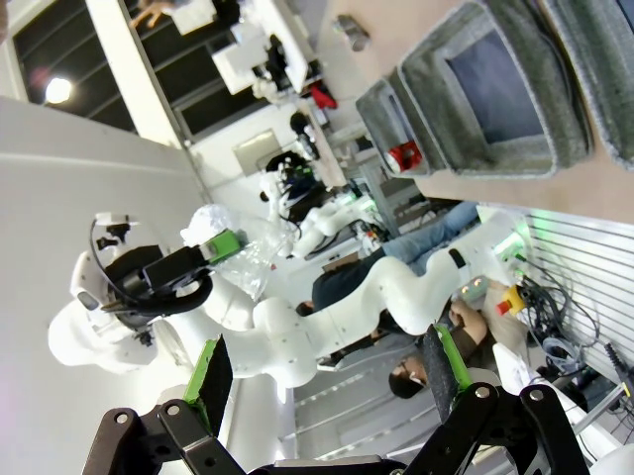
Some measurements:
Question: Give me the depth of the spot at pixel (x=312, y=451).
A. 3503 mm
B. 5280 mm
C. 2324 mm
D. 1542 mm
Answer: A. 3503 mm

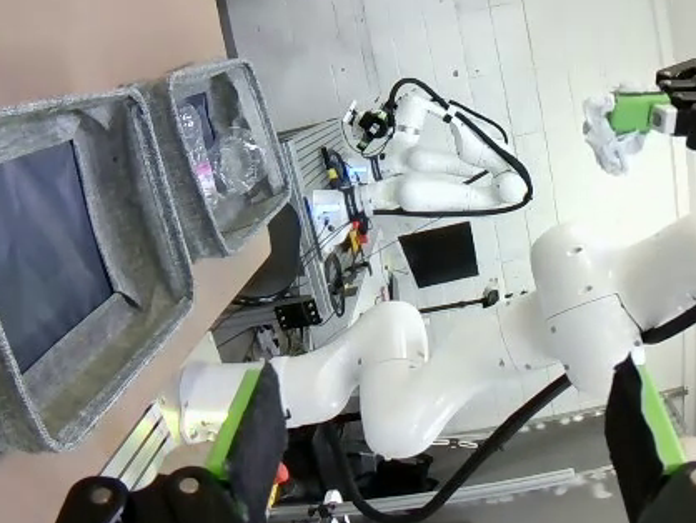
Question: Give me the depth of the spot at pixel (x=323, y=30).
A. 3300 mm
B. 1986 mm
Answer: A. 3300 mm

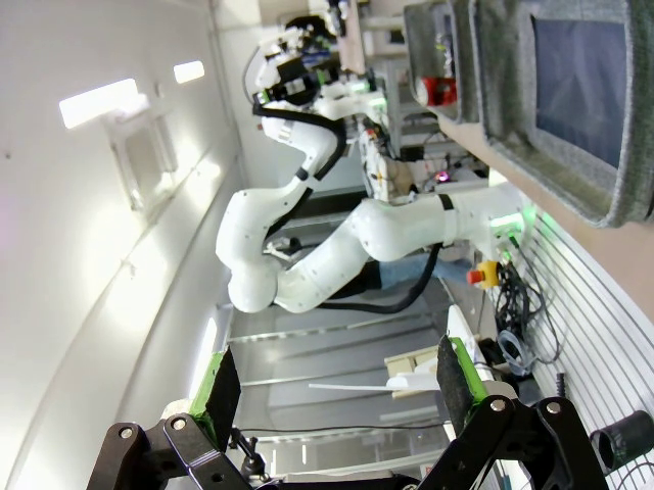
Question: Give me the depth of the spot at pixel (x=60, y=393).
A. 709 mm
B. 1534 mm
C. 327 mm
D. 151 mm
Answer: B. 1534 mm

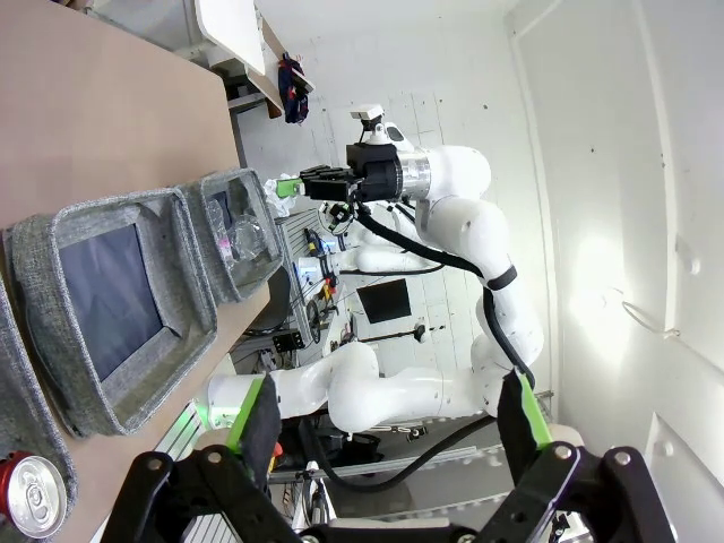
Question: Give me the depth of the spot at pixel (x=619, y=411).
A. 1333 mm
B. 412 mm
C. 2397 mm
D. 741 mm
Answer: C. 2397 mm

